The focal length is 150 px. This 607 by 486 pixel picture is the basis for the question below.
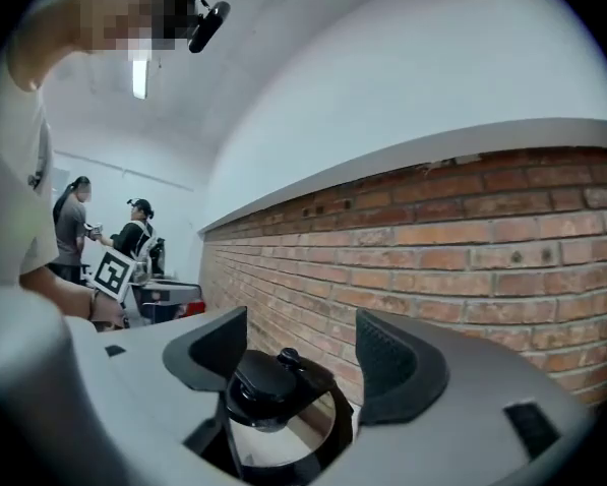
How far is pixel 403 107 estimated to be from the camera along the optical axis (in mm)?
243

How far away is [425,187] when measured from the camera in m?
0.327

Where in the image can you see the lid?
[264,387]

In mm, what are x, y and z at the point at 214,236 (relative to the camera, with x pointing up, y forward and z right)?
(79, 1831, -1156)

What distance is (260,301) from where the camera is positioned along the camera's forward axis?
75.8cm

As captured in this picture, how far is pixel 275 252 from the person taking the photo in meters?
0.747

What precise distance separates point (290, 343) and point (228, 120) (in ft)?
9.687

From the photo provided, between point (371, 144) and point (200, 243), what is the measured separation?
115.76 inches

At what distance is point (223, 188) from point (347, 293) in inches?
55.03

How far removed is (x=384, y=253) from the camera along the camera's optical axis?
0.387m

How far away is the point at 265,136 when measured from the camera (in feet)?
2.577

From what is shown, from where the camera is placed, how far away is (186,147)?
2183 mm

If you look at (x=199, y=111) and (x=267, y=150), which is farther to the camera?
(x=199, y=111)

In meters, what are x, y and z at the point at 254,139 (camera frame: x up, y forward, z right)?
(0.732, 0.941, -0.346)

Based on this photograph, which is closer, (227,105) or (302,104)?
(302,104)

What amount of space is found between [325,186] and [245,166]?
715mm

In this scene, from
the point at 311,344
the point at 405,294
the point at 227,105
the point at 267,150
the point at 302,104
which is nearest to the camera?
the point at 405,294

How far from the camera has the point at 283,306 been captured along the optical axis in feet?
2.064
